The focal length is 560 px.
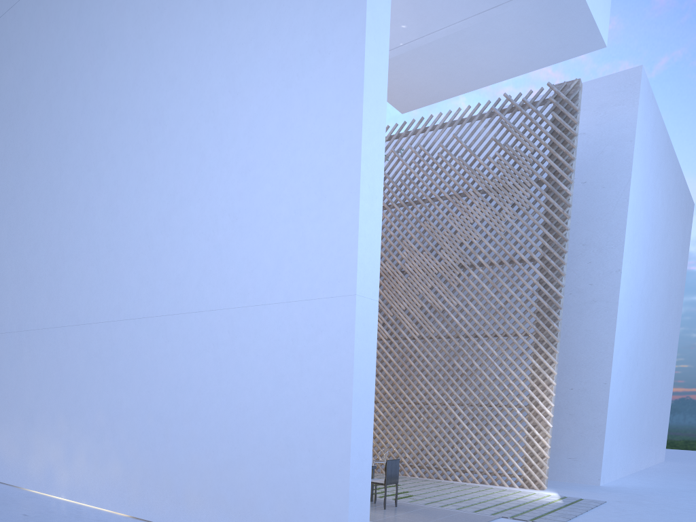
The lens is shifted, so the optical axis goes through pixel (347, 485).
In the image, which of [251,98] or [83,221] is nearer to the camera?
[251,98]

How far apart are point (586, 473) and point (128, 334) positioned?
5393 millimetres

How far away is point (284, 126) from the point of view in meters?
2.85

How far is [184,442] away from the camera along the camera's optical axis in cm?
359

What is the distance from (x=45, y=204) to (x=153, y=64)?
5.08 feet

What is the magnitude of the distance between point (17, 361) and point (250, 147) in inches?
123

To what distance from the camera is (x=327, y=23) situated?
2.64m

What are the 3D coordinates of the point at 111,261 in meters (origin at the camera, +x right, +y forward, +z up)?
(-1.64, 3.89, 1.56)

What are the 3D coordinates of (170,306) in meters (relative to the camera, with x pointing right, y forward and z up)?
(-1.13, 3.55, 1.14)

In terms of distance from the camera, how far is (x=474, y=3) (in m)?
4.00

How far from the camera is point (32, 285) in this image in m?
4.62

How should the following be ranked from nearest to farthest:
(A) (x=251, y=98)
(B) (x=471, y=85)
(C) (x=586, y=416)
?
(A) (x=251, y=98), (B) (x=471, y=85), (C) (x=586, y=416)

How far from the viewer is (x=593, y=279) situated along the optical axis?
6.56 meters

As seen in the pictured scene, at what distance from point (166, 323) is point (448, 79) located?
394cm

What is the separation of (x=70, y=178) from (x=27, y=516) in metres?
2.49

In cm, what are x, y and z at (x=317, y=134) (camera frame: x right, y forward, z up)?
(-15, 273, 172)

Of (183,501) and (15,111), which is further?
(15,111)

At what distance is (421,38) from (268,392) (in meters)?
3.44

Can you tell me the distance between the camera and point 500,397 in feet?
24.2

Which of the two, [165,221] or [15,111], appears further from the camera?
[15,111]

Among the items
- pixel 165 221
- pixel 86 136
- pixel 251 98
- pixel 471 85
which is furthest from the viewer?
pixel 471 85

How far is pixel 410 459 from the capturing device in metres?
6.91

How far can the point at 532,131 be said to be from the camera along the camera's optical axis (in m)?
5.80
